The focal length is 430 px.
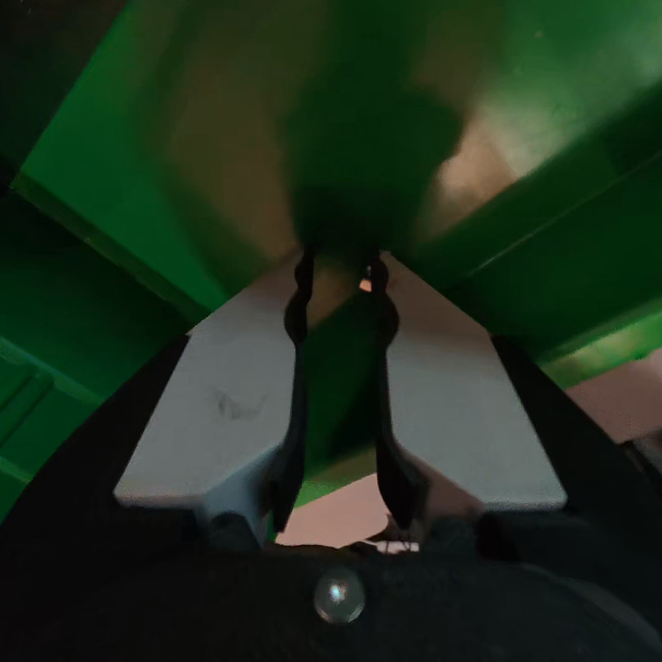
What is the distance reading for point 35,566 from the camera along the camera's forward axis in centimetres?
6.0

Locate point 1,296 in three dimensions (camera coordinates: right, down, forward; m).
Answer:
(-0.101, -0.012, 0.135)

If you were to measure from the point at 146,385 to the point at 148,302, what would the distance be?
0.096 metres

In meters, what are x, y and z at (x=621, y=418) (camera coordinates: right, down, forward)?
(0.132, 0.038, 0.197)

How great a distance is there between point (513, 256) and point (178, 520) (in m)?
0.125

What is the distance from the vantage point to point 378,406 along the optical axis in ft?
0.497

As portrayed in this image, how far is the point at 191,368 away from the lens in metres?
0.088

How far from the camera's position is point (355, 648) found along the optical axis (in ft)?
0.160

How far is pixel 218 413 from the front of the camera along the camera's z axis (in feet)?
0.259

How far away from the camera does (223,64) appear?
11.6cm

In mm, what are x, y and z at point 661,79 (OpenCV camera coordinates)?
(89, -68, 107)

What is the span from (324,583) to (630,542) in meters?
0.042

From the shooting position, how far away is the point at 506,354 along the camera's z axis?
0.090m

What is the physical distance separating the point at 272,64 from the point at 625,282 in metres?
0.111

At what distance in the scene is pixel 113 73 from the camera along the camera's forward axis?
0.121 meters

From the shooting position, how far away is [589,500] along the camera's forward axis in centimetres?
6.5
